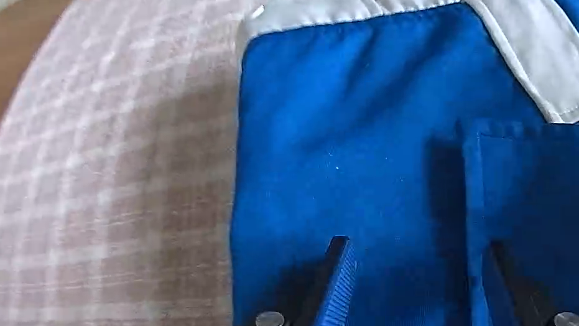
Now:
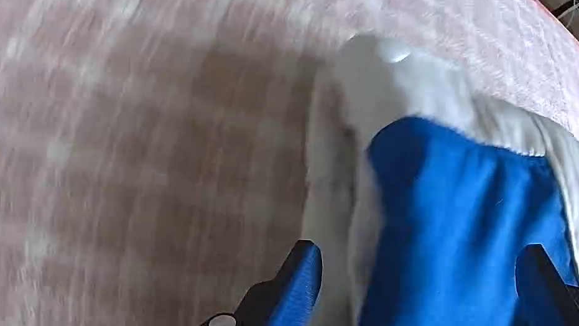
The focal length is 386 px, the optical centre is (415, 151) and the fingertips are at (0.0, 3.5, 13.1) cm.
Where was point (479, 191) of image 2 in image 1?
[346, 61]
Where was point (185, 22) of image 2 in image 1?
[164, 89]
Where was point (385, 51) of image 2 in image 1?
[248, 18]
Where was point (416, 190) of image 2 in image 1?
[262, 87]
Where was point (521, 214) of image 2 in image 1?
[413, 57]
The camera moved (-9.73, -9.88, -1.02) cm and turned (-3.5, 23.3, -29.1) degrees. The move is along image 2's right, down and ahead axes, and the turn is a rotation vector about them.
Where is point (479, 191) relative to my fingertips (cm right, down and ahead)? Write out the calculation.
In image 1: (346, 61)
Lens distortion: small
Corrected for the turn = (346, 61) rotated by (3.5, -23.3, 29.1) degrees = (238, -48)
Parallax in x = 238 - 479 = -241 px
Pixels from centre = 238 - 415 = -177 px
Depth = (focal length · move right - pixels from centre · move ahead) / parallax = (386 · (-9.73) - (-177) · (-1.02)) / (-241) = (-3755.78 - 180.54) / (-241) = -3936.32 / (-241) = 16.3 cm
Right of the camera = (x - centre x) · depth / focal length = (479 - 415) · 16.3 / 386 = 2.7 cm
Down from the camera = (y - centre y) · depth / focal length = (191 - 151) · 16.3 / 386 = 1.7 cm
Offset = (right, down, depth) - fingertips = (2.7, 1.7, 16.3) - (0.0, 3.5, 13.1) = (2.7, -1.8, 3.2) cm
Between the fingers? no
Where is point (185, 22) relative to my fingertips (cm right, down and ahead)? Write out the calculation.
In image 1: (164, 89)
Lens distortion: too large to triangulate
Depth by eye ≈ 15.8 cm
Right of the camera ≈ -11.4 cm
Down from the camera ≈ -6.4 cm
Offset = (right, down, depth) - fingertips = (-11.4, -6.4, 15.8) - (0.0, 3.5, 13.1) = (-11.4, -9.9, 2.7) cm
Between the fingers? no
